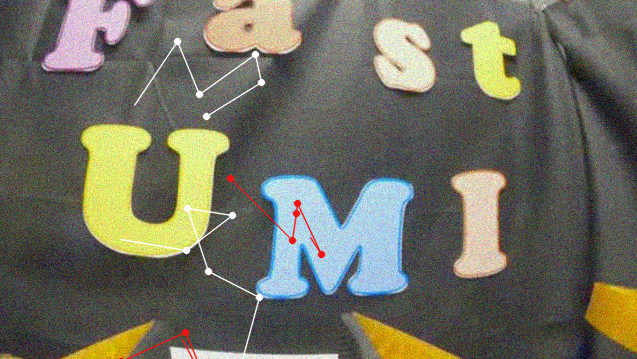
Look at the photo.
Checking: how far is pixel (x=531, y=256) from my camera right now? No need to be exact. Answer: about 92 centimeters
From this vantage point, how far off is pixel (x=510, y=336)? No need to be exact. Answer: about 86 centimeters
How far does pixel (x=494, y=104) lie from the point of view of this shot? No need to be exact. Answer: about 102 centimeters
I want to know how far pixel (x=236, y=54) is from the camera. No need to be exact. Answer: about 90 centimeters
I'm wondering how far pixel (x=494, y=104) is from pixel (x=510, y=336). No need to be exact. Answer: about 75 centimeters
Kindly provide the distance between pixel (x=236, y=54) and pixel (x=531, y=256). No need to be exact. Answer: about 101 centimeters
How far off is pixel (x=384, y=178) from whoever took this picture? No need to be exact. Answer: about 91 centimeters
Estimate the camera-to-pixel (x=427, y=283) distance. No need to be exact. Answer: about 87 centimeters
